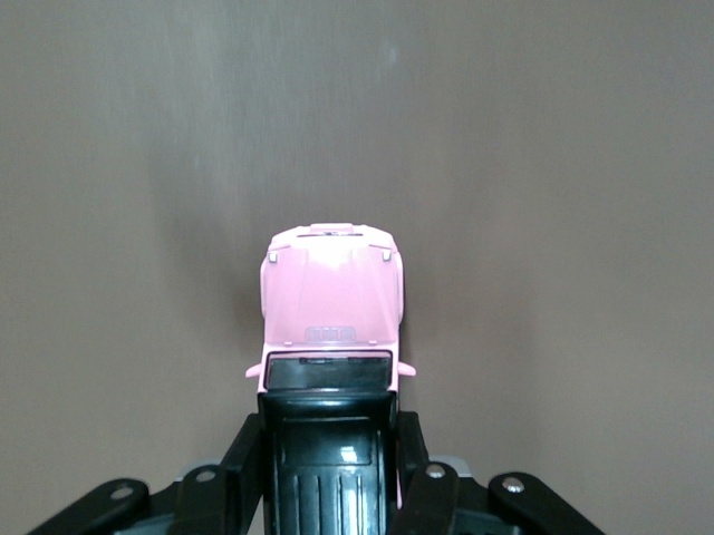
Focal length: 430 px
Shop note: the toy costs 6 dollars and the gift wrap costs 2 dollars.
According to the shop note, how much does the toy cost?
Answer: The toy costs 6 dollars.
How much farther away does the point at <356, 176> sit than the jeep at <331, 302>? Answer in millimeters. A rough figure will do.
Answer: 28 millimeters
Can you tell how far the point at <314, 182> is from the camera? Answer in millimeters. A rough figure will do.
Answer: 174 millimeters
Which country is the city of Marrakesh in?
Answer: Morocco
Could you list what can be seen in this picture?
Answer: A toy vehicle, a pair of black gripper fingers with screws, and a plain grey-brown surface are in view.
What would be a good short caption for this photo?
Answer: Pink toy car held by a black gripper
I want to know how far the jeep at <331, 302> is from the point at <198, 147>. Answer in millimeters. A rough figure will do.
Answer: 83 millimeters
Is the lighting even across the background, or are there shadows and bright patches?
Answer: The lighting is somewhat uneven, with soft dark shadows and a faint bright sheen on the background.
